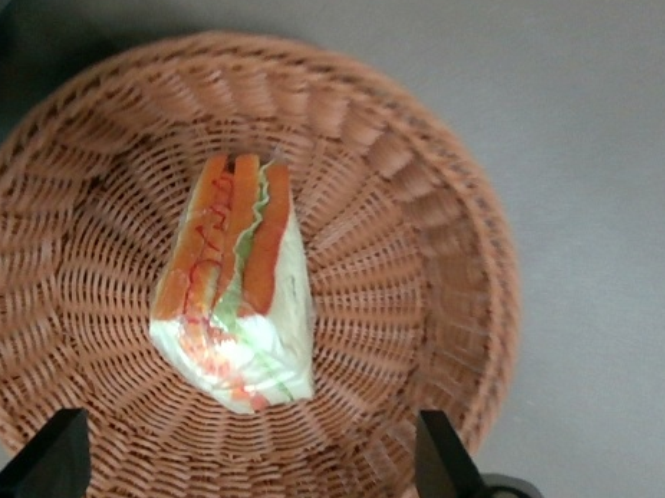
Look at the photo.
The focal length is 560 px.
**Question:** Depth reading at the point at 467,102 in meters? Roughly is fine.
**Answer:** It's roughly 0.32 metres from the lens.

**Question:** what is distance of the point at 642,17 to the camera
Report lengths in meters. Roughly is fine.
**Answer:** It's about 0.31 metres away.

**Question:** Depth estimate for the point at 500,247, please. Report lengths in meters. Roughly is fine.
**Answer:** Somewhere near 0.28 metres.

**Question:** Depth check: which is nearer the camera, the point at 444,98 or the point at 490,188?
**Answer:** The point at 490,188, I think.

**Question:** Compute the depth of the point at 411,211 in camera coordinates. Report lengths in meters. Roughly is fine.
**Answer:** Around 0.32 metres.

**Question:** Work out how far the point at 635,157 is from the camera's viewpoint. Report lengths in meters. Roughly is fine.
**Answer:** 0.33 metres or so.

